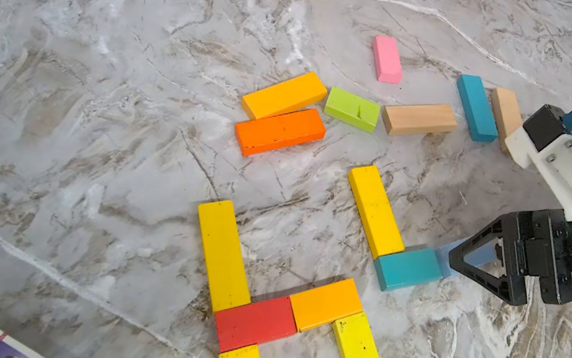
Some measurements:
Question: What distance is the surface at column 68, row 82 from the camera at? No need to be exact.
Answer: Approximately 42 centimetres.

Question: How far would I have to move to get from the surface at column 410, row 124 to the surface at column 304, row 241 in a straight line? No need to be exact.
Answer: Approximately 18 centimetres.

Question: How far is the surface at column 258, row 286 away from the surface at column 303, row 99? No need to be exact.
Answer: Approximately 19 centimetres.

